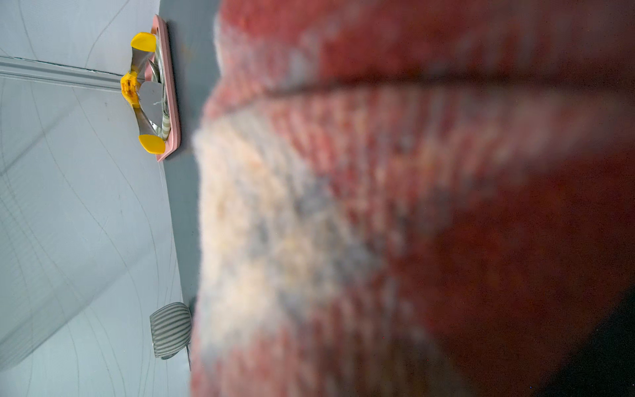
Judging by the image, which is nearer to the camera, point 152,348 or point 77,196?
point 77,196

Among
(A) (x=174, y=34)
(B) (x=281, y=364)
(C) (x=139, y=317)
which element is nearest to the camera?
(B) (x=281, y=364)

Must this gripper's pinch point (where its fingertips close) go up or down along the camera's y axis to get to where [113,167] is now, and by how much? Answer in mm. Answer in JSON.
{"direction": "up", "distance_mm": 122}

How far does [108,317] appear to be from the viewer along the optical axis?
57.2 centimetres

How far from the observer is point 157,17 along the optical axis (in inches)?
14.84

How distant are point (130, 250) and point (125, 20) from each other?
52.6 centimetres

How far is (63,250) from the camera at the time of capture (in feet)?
1.735

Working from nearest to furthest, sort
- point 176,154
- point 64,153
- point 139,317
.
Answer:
1. point 176,154
2. point 64,153
3. point 139,317

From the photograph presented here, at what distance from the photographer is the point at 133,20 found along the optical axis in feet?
1.644

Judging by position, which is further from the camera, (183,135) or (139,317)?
(139,317)

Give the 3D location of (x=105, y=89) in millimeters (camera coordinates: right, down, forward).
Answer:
(-574, -266, 592)

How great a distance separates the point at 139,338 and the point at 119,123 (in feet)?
1.811

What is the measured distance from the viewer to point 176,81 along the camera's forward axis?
388mm

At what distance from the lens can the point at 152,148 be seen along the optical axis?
48.0 cm

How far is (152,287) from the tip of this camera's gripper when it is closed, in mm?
745

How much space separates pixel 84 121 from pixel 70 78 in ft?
0.313

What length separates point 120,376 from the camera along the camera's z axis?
58.4 cm

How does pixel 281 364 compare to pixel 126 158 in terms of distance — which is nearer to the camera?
pixel 281 364

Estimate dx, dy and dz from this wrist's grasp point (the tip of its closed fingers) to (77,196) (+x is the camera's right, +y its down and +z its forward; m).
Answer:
(-0.600, -0.050, 0.453)

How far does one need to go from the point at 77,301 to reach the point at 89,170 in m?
0.300

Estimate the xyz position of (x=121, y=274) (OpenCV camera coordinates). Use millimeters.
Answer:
(-530, 195, 592)

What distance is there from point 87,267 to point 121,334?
7.35 inches

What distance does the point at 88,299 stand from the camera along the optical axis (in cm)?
55.2

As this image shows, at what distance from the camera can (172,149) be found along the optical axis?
0.438 m

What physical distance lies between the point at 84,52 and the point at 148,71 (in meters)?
0.243

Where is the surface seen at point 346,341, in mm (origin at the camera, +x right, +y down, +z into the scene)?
(7, 38, 61)

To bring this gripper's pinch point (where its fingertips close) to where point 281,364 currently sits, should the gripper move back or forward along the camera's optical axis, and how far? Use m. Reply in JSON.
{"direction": "back", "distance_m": 0.031}
